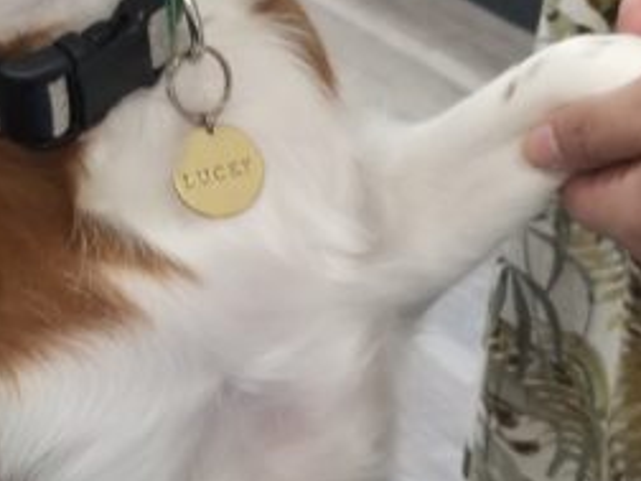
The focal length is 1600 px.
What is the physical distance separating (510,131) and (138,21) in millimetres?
275

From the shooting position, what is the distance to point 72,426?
1.00 meters

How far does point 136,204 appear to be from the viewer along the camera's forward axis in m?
1.06

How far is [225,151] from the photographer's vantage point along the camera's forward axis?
110 centimetres

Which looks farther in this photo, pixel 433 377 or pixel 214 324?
pixel 433 377

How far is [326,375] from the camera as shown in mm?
1127

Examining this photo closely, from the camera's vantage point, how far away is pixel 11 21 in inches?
41.7

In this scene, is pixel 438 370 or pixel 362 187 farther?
pixel 438 370

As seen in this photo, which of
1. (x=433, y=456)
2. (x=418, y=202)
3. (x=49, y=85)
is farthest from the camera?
(x=433, y=456)

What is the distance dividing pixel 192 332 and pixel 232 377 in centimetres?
5

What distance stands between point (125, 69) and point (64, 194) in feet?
0.30

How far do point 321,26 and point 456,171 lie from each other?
1765 mm

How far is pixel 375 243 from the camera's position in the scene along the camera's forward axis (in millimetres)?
1172

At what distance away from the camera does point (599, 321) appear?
1.12 meters

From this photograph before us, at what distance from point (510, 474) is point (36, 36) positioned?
20.8 inches

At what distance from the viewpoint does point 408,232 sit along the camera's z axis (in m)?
1.19

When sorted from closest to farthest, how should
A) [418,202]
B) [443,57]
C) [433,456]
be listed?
[418,202] → [433,456] → [443,57]

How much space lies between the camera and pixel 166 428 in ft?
3.40

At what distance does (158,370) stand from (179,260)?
0.07m

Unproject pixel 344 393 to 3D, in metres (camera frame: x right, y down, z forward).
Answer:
(0.02, 0.11, 1.13)

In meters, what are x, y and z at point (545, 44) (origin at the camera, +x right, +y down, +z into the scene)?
(0.16, -0.14, 1.18)

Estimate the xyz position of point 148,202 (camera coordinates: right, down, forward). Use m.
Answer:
(-0.12, -0.03, 1.07)

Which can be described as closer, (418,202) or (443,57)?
(418,202)
